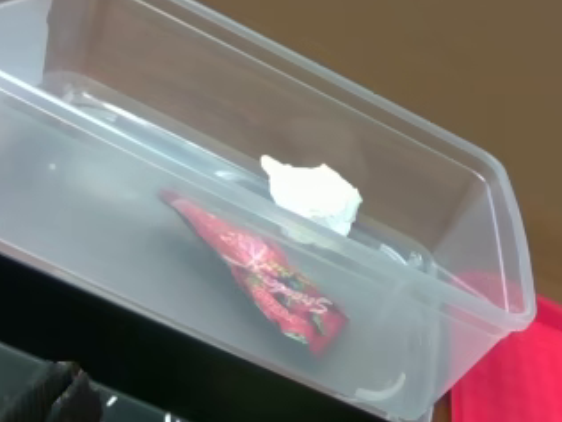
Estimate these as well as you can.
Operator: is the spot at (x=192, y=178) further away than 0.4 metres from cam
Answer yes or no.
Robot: No.
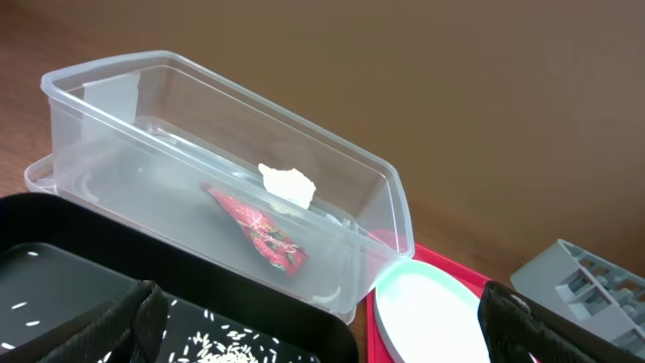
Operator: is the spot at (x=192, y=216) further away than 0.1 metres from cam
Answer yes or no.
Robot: Yes.
